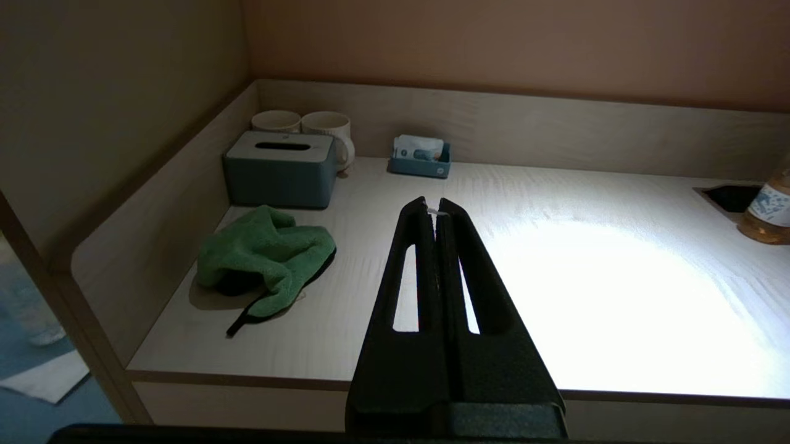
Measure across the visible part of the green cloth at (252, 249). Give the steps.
True size ≈ 12.0 cm
Opposite edges: (220, 230), (305, 283)
Size in pixels = √((305 - 220)² + (283 - 230)²) = 100 px
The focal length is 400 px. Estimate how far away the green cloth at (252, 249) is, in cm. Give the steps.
Depth = focal length · true size / size in pixels = 400 · 12.0 / 100 = 48.0 cm
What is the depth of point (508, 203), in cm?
72.4
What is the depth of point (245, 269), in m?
0.466
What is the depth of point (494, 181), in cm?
79.0
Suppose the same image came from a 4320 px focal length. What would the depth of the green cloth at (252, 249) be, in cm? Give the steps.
Depth = focal length · true size / size in pixels = 4320 · 12.0 / 100 = 518.4 cm
